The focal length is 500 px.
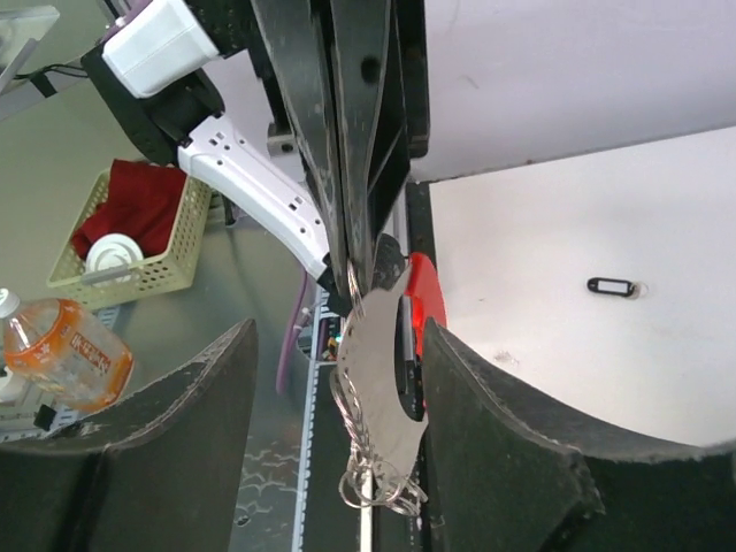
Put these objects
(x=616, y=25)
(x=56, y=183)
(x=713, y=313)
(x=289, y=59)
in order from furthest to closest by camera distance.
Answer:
(x=56, y=183) > (x=616, y=25) > (x=713, y=313) > (x=289, y=59)

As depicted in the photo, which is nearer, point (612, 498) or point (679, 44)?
point (612, 498)

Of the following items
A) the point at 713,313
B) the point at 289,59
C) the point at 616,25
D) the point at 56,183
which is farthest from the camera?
the point at 56,183

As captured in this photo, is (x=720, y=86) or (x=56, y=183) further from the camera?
(x=56, y=183)

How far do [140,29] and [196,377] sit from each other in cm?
38.4

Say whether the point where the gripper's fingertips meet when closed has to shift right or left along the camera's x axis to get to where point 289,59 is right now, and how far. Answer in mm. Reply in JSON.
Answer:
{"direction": "left", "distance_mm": 19}

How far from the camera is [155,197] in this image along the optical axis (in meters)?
0.840

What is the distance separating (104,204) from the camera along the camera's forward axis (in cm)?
84.4

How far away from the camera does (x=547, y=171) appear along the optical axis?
28.55 inches

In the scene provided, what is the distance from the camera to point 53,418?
656mm

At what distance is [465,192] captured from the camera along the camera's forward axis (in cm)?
74.1

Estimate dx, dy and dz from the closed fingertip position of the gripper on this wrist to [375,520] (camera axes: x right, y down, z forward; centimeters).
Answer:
(1.6, 22.1, 33.3)

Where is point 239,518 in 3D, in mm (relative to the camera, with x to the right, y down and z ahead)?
(-135, 253, 510)

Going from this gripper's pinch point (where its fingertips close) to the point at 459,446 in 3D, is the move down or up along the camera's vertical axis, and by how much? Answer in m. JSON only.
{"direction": "down", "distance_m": 0.018}

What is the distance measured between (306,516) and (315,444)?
0.244 ft

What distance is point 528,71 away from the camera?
696 mm

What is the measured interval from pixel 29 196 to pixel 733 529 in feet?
4.417

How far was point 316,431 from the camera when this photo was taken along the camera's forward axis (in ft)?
1.814

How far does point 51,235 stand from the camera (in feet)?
3.596

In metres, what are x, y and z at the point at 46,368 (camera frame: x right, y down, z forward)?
(-0.372, 0.107, 0.551)

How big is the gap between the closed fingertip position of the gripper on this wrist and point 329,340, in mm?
485

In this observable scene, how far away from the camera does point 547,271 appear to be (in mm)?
617

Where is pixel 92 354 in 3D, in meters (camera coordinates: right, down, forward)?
(-0.344, 0.098, 0.599)

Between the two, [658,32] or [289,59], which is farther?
[658,32]

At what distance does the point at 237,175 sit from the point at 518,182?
420 mm

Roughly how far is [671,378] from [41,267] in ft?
3.936

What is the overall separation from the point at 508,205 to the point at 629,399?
307 millimetres
